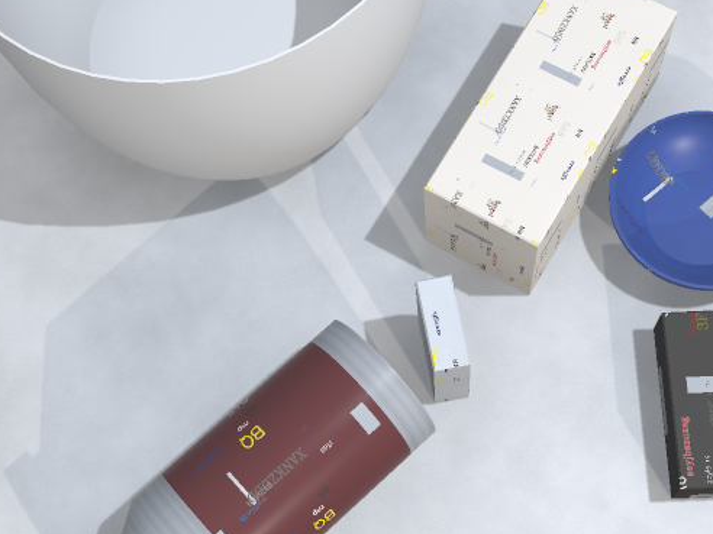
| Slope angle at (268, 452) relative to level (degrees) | 2 |
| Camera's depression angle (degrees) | 69 |
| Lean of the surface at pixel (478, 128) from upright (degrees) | 90 |
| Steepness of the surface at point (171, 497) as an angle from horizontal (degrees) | 28 |
